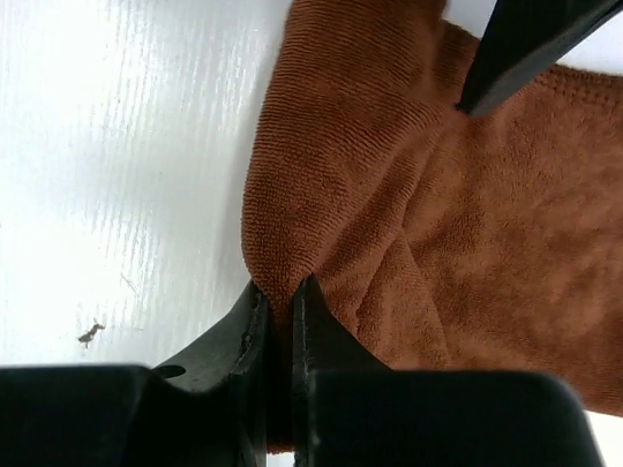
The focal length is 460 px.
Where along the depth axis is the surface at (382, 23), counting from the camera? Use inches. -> Approx. 5.4 in.
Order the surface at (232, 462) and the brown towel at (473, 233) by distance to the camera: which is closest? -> The surface at (232, 462).
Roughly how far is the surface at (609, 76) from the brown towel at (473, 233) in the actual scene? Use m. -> Approx. 0.089 m.
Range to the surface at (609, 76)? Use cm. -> Approx. 19.6 cm.
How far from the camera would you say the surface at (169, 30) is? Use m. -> Approx. 0.185 m.
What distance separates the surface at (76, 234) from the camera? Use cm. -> Approx. 19.2 cm.
